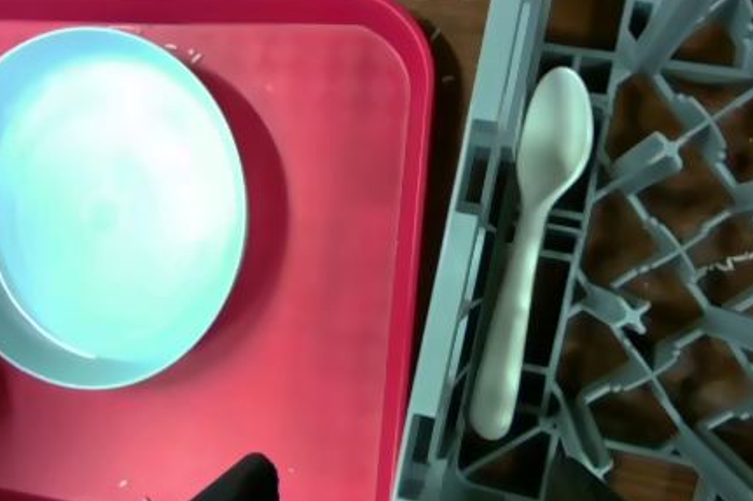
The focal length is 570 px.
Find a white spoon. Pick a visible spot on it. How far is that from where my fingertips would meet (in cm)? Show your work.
Where the fingertips would meet: at (407, 482), depth ≈ 9.5 cm
White spoon: at (556, 145), depth ≈ 23.3 cm
Ahead = object depth - fingertip depth = 23.3 - 9.5 = 13.8 cm
Right of the fingertips ≈ 6.1 cm
Down from the fingertips ≈ -8.8 cm
Straight-line distance = √(ahead² + right² + down²) = √(13.8² + 6.1² + (-8.8)²) = 17.5 cm
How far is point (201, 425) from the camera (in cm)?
30.4
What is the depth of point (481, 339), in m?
0.252
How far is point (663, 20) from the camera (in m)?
0.196
